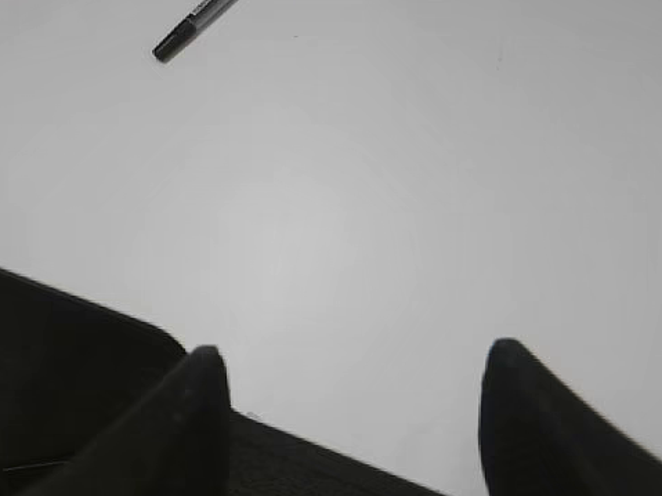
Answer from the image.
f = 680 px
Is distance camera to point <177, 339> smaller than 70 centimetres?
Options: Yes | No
Yes
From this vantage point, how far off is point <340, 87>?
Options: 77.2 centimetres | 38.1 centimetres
38.1 centimetres
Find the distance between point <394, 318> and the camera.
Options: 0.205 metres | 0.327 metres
0.327 metres
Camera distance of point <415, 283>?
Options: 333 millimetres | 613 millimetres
333 millimetres
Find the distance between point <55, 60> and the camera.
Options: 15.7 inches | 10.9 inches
15.7 inches
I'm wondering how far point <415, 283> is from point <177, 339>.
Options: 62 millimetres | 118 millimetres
118 millimetres
